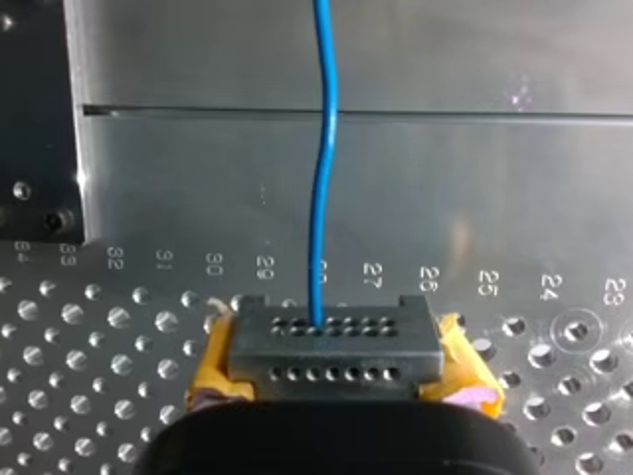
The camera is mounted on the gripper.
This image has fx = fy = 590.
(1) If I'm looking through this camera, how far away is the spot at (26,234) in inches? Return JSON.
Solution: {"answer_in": 9.1}
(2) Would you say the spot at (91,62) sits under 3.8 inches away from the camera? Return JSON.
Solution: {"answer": false}
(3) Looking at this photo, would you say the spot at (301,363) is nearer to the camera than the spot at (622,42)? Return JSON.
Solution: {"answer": true}
